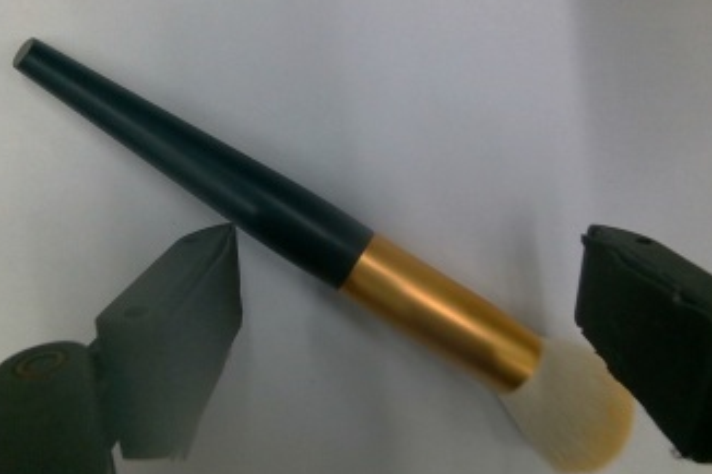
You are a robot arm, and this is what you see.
gripper aperture needed for the gold ferrule at column 409, row 293?
Close to 15 mm.
How long does the gold ferrule at column 409, row 293 measure from end to end?
I'd guess 46 mm.
